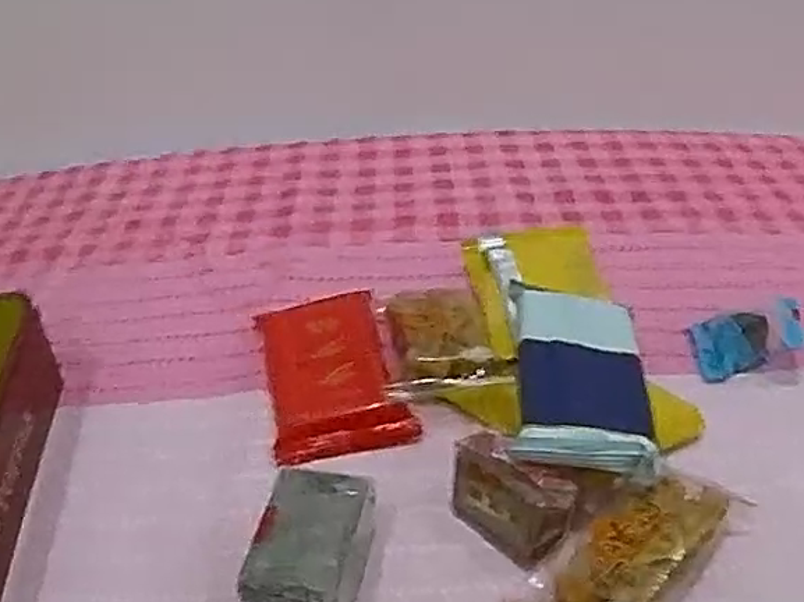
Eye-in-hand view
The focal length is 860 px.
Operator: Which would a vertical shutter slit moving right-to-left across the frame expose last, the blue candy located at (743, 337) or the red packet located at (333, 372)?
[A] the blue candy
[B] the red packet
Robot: B
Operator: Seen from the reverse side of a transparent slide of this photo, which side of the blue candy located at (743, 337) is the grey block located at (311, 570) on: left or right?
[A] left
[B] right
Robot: B
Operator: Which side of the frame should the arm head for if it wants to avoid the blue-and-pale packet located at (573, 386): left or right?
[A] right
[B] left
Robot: B
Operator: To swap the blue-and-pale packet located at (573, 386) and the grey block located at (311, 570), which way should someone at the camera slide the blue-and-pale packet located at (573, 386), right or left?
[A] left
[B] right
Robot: A
